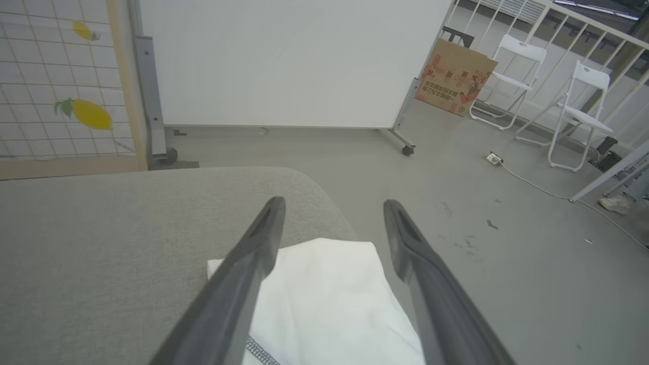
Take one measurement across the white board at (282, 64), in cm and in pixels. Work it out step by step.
Real span ~ 110.7 cm
Edge pixels: (156, 64), (423, 64)
Apparent span = 423 - 156 = 267 px
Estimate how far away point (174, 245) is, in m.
0.26
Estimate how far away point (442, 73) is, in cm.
206.5
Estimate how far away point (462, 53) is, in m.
1.95
